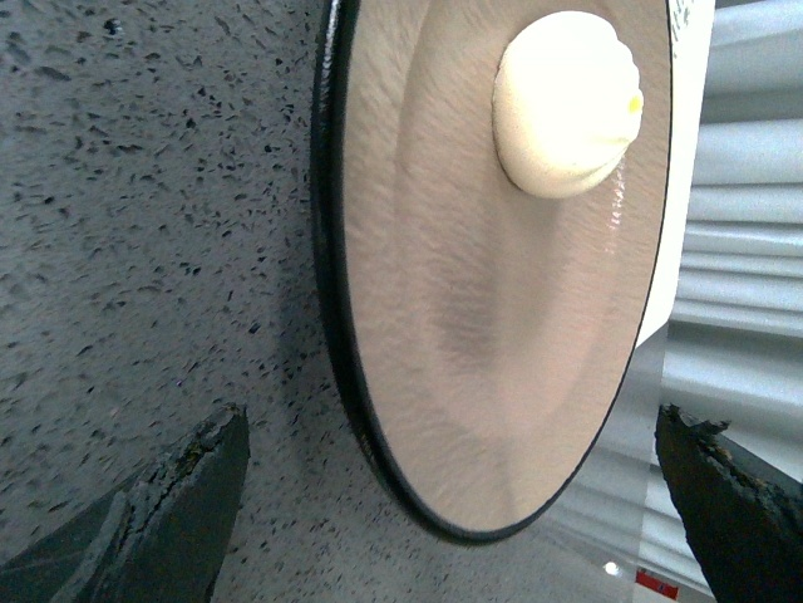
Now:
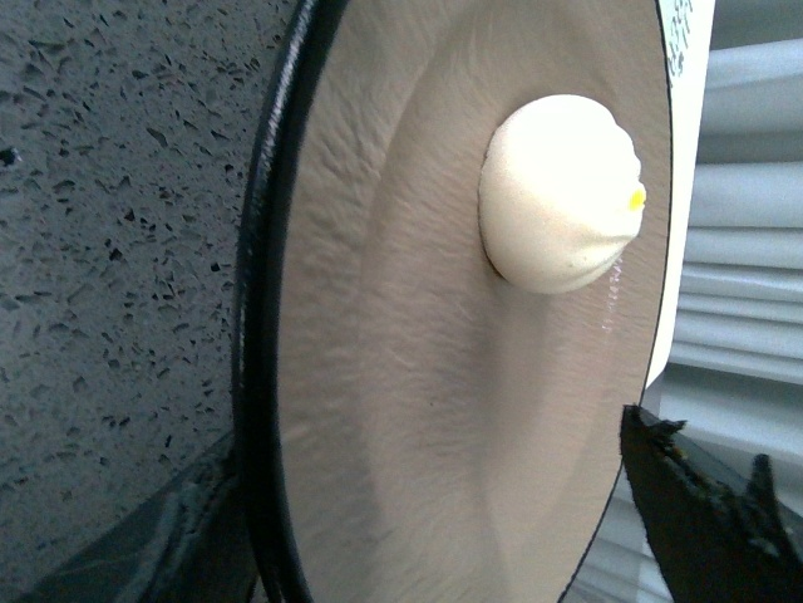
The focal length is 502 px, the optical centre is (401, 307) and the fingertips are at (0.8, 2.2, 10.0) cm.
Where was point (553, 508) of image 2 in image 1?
[559, 406]
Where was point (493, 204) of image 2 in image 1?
[505, 112]
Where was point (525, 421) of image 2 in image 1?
[533, 324]
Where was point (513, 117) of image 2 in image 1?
[522, 32]
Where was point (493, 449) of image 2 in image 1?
[505, 343]
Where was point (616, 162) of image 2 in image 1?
[615, 70]
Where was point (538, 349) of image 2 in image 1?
[546, 263]
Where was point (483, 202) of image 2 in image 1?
[496, 109]
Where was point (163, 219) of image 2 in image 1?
[227, 98]
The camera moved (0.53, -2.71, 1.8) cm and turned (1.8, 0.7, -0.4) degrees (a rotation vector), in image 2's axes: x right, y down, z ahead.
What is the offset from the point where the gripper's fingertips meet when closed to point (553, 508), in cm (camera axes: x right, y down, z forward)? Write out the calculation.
In image 1: (559, 406)
Lens distortion: small
With the camera's turn undone = (559, 406) rotated by (-1.8, -0.7, 0.4) degrees = (553, 423)
Disparity in y = 423 - 508 = -85 px
Pixels from centre = 423 - 307 = 116 px
Depth = (focal length · move down - pixels from centre · move ahead) / disparity = (502 · (-2.71) - 116 · 1.8) / (-85) = (-1360.42 - 208.8) / (-85) = -1569.22 / (-85) = 18.5 cm
Right of the camera = (x - centre x) · depth / focal length = (553 - 401) · 18.5 / 502 = 5.6 cm
Down from the camera = (y - centre y) · depth / focal length = (508 - 307) · 18.5 / 502 = 7.4 cm
From the fingertips = (right, down, depth) - fingertips = (5.6, 7.4, 18.5) - (0.8, 2.2, 10.0) = (4.8, 5.2, 8.5) cm
Between the fingers? no
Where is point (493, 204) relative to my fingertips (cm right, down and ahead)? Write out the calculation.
In image 1: (505, 112)
Lens distortion: small
With the camera's turn undone = (505, 112) rotated by (-1.8, -0.7, 0.4) degrees = (499, 131)
Disparity in y = 131 - 204 = -73 px
Pixels from centre = 131 - 307 = -176 px
Depth = (focal length · move down - pixels from centre · move ahead) / disparity = (502 · (-2.71) - (-176) · 1.8) / (-73) = (-1360.42 - (-316.8)) / (-73) = -1043.62 / (-73) = 14.3 cm
Right of the camera = (x - centre x) · depth / focal length = (493 - 401) · 14.3 / 502 = 2.6 cm
Down from the camera = (y - centre y) · depth / focal length = (204 - 307) · 14.3 / 502 = -2.9 cm
From the fingertips = (right, down, depth) - fingertips = (2.6, -2.9, 14.3) - (0.8, 2.2, 10.0) = (1.8, -5.1, 4.3) cm
Between the fingers? no
